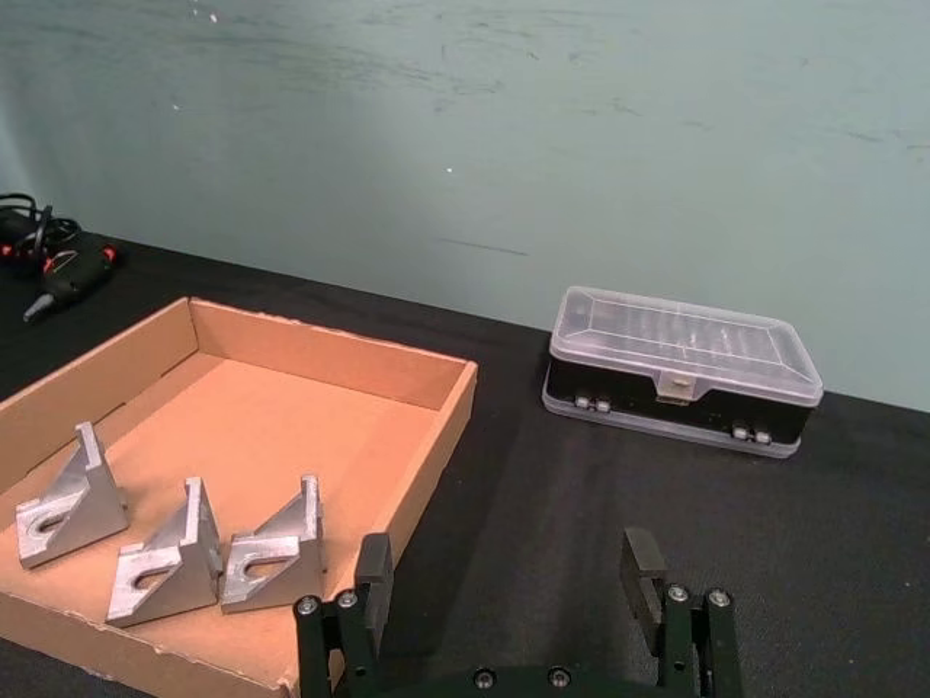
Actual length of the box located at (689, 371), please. approx. 150mm
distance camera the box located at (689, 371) approx. 326mm
